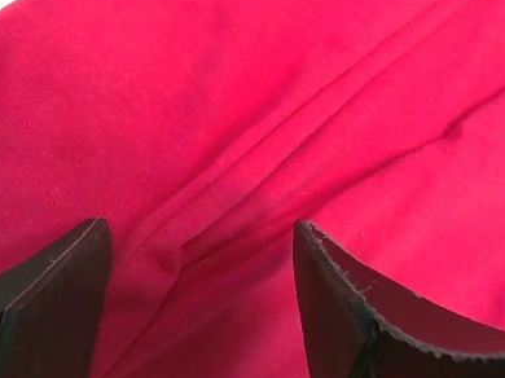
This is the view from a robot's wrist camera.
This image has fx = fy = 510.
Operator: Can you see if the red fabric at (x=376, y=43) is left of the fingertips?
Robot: No.
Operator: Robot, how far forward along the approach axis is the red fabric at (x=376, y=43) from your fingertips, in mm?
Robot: 70
